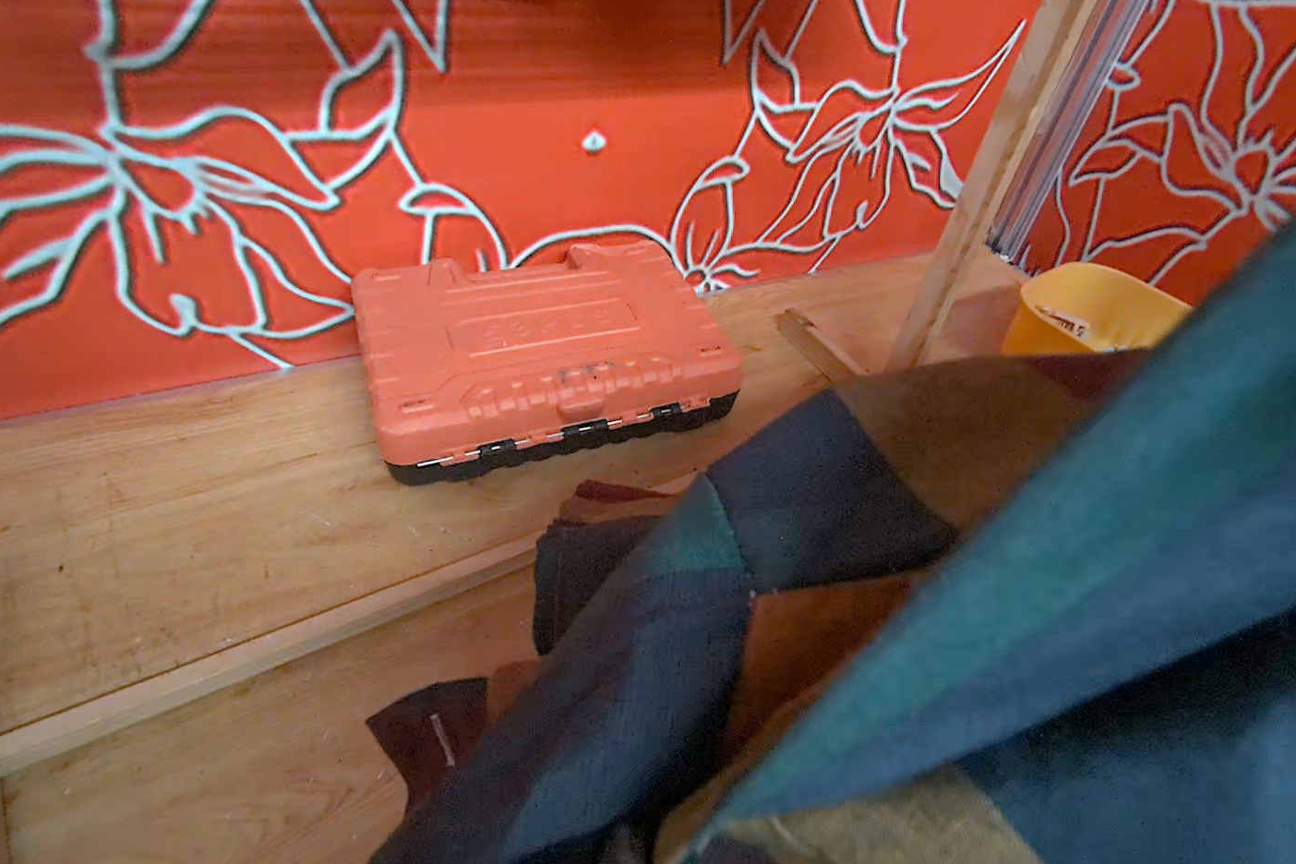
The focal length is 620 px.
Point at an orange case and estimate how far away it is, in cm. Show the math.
Position in the image: (556, 357)
Endpoints: (369, 381), (716, 323)
Size in pixels = √((716 - 369)² + (381 - 323)²) = 352 px
True size ≈ 26.0 cm
Distance = focal length · true size / size in pixels = 620 · 26.0 / 352 = 45.8 cm
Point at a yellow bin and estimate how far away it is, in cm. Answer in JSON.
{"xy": [1091, 307], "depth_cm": 63.9}
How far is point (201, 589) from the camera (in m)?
0.365
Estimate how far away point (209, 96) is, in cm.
39.1
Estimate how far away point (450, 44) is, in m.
0.431
